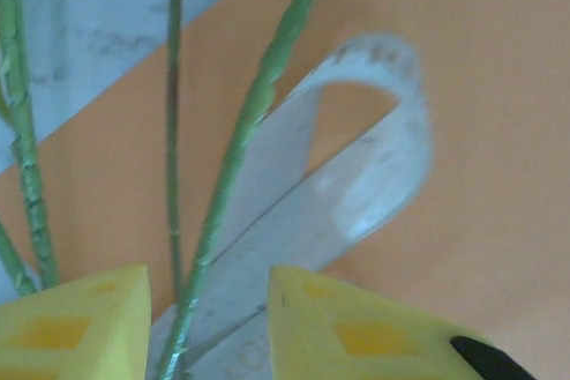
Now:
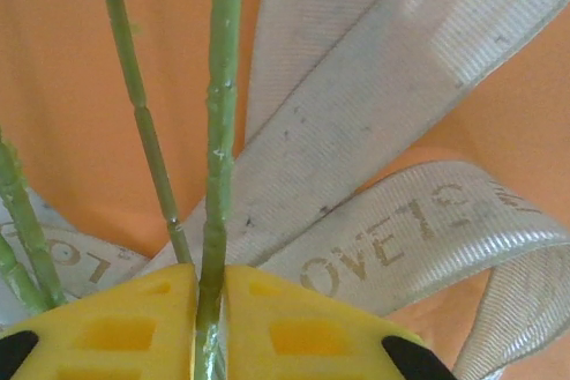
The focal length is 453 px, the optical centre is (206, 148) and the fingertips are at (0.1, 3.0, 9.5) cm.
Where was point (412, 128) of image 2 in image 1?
[319, 260]
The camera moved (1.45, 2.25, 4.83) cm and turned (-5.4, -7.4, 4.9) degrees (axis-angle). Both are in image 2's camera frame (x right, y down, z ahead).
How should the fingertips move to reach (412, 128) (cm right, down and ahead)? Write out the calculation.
Match in image 1: (319, 260)
Lens distortion: small
With the camera's turn undone = (319, 260) rotated by (5.4, 7.4, -4.9) degrees = (389, 207)
Parallax in y = 207 − 128 = 79 px
Pixels from centre = 207 − 148 = 59 px
Depth = (focal length × move down − pixels from centre × move ahead) / parallax = (453 × 2.25 − 59 × 4.83) / 79 = (1019.25 − 284.97) / 79 = 734.28 / 79 = 9.3 cm
Right of the camera = (x − centre x) × depth / focal length = (412 − 206) × 9.3 / 453 = 4.2 cm
Down from the camera = (y − centre y) × depth / focal length = (128 − 148) × 9.3 / 453 = -0.4 cm
From the fingertips = (right, down, depth) − fingertips = (4.2, -0.4, 9.3) − (0.1, 3.0, 9.5) = (4.1, -3.4, -0.2) cm
Would closing now pinch that exact spot? no
